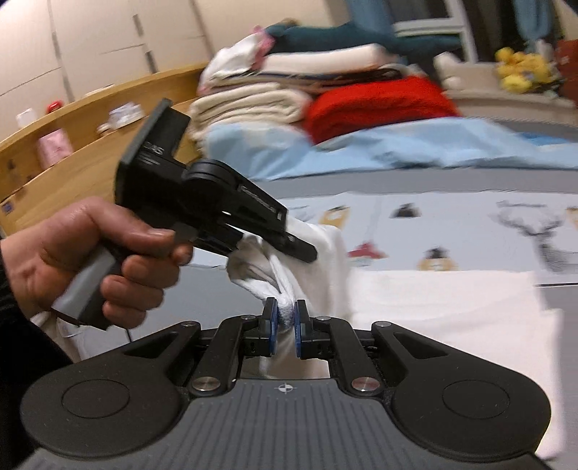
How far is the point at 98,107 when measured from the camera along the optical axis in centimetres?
84.6

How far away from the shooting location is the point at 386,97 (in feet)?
2.430

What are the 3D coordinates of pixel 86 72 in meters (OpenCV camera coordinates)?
(-0.913, -0.771, 0.788)

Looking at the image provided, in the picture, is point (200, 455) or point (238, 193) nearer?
point (200, 455)

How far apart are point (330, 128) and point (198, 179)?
851 mm

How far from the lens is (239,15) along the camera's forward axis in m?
1.189

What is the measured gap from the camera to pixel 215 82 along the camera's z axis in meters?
1.039

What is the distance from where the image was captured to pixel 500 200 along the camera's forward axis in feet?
1.592

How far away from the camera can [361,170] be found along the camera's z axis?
0.835 metres

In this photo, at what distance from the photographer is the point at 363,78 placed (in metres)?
0.838

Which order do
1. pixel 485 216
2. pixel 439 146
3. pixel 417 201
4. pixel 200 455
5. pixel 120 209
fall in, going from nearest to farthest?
pixel 200 455
pixel 120 209
pixel 485 216
pixel 417 201
pixel 439 146

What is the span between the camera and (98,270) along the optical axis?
15.9 cm

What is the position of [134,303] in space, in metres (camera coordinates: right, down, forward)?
(-0.108, 0.043, 0.168)

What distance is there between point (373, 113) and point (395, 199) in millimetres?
362

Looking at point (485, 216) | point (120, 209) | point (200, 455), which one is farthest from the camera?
point (485, 216)

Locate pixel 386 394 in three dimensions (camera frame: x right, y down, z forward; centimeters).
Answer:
(2.4, 3.6, 5.4)

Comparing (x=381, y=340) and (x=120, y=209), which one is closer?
(x=381, y=340)

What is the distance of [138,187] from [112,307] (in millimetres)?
87

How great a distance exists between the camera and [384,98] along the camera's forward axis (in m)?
0.746

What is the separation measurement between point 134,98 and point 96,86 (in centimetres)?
21.2

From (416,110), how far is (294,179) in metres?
0.484

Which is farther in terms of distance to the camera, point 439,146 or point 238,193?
point 439,146

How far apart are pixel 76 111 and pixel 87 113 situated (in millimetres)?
56
